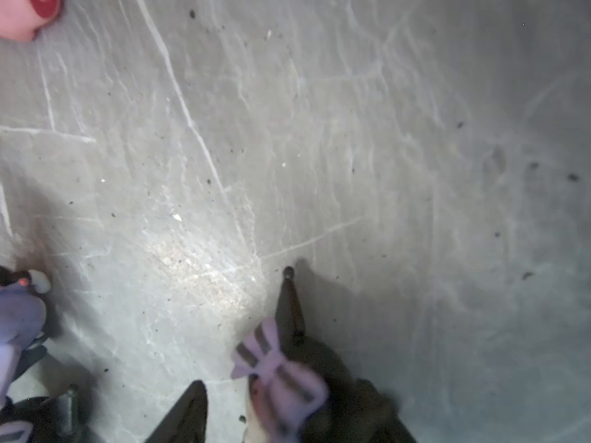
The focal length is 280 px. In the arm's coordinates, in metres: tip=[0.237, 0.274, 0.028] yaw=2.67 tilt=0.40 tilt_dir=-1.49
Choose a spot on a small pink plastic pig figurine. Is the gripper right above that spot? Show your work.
Small pink plastic pig figurine: pixel (12, 19)
Spot straight below the gripper: (276, 394)
Error right in the picture ≈ -0.097 m
Error up in the picture ≈ 0.121 m
Picture right, in the arm's axes = (cos(yaw), sin(yaw)) = (cos(2.67), sin(2.67)) = (-0.891, 0.454)
Picture up, in the arm's axes = (-sin(yaw), cos(yaw)) = (-0.454, -0.891)
Move = error right × picture right + error up × picture up = -0.097 × (-0.891, 0.454) + 0.121 × (-0.454, -0.891) = (0.031, -0.152) m
Goal = tip + move = (0.237, 0.274) + (0.031, -0.152) = (0.268, 0.122) m
Distance to move = √(0.031² + (-0.152)²) = 0.155 m
Lined up (within 0.02 m)? 0.155 ≥ 0.02, so no
